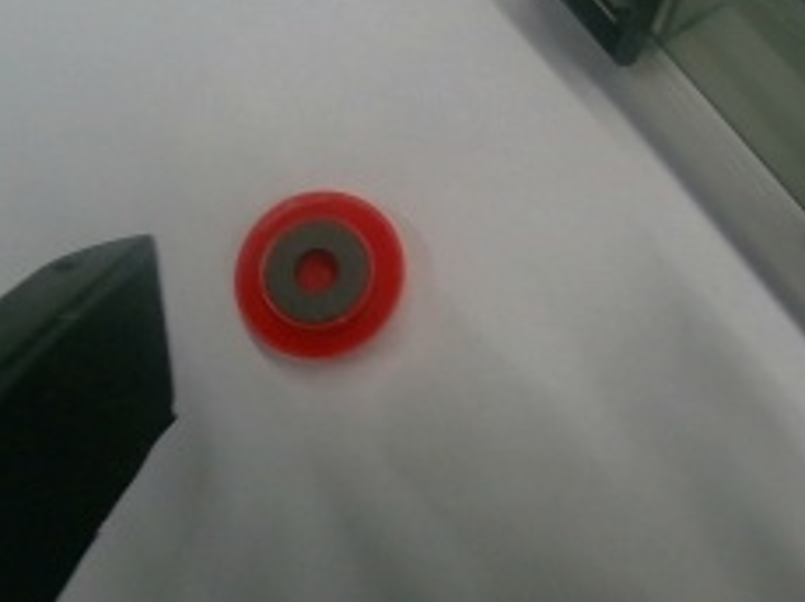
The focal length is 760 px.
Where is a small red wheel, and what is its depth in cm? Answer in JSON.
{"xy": [320, 271], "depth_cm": 13.0}
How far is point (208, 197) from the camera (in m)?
0.142
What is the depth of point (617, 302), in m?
0.132
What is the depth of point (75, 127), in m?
0.147
